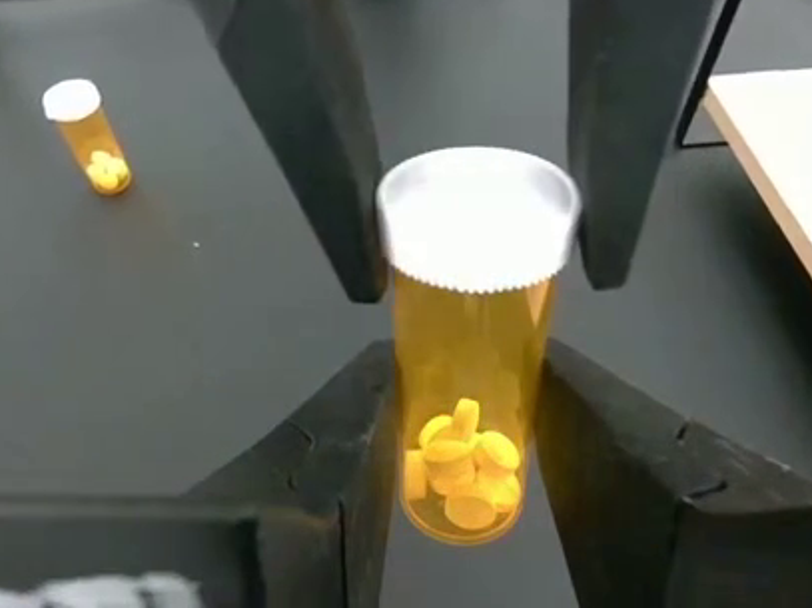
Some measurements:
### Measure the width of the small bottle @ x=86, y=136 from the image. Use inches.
1.0 inches.

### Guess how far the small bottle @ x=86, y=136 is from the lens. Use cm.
33.8 centimeters.

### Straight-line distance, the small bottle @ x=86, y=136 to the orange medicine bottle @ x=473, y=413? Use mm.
310 millimeters.

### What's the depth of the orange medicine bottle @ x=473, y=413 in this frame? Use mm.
96 millimeters.

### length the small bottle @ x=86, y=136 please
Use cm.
6.5 centimeters.

